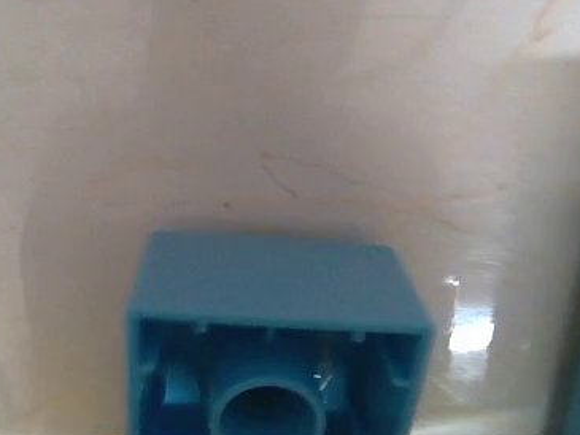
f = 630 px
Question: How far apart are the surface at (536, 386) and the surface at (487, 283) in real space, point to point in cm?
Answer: 2 centimeters

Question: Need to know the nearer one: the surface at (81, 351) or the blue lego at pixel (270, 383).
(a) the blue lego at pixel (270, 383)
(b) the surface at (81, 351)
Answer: a

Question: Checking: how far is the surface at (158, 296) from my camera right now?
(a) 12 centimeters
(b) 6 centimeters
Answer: b

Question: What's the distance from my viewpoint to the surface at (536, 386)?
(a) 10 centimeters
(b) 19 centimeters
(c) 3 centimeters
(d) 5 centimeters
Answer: a

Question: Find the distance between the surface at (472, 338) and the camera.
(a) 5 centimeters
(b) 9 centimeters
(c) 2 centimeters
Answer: b

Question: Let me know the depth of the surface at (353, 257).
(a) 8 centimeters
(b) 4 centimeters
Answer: a

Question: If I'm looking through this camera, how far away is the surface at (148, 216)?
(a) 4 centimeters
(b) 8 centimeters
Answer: b

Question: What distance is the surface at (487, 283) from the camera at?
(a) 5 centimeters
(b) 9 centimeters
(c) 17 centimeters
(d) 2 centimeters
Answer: b

